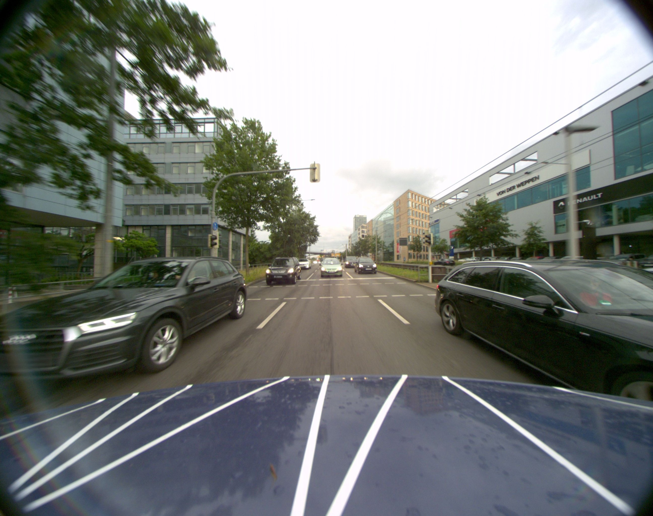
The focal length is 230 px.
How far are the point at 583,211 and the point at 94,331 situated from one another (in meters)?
57.7

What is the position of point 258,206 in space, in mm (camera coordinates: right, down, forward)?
(-5121, -3953, 16931)

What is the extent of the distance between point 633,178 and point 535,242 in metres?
12.2

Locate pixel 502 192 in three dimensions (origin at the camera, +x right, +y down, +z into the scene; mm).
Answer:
(34606, -13524, 45310)

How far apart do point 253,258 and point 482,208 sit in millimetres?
51065

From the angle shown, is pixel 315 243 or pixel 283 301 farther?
pixel 315 243

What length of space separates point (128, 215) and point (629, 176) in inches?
2677

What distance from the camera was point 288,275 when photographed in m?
13.3

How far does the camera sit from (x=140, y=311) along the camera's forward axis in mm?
3150

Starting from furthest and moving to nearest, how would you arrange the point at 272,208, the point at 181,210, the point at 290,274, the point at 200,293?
1. the point at 181,210
2. the point at 272,208
3. the point at 290,274
4. the point at 200,293

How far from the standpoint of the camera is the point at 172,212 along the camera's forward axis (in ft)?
124

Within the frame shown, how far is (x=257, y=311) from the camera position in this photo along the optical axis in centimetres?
741

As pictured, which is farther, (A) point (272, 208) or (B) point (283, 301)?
(A) point (272, 208)

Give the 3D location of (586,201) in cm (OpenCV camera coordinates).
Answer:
(3513, -799, 3110)

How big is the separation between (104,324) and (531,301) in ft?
19.9

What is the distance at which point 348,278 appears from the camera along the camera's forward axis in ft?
57.1

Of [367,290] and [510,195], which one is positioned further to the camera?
[510,195]

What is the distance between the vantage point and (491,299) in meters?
3.99

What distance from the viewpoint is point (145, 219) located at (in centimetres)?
3651

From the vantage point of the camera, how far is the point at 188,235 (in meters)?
41.8

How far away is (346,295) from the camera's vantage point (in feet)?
32.9

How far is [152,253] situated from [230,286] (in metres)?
35.0

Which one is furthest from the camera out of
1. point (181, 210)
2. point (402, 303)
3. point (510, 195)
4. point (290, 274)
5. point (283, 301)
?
point (510, 195)
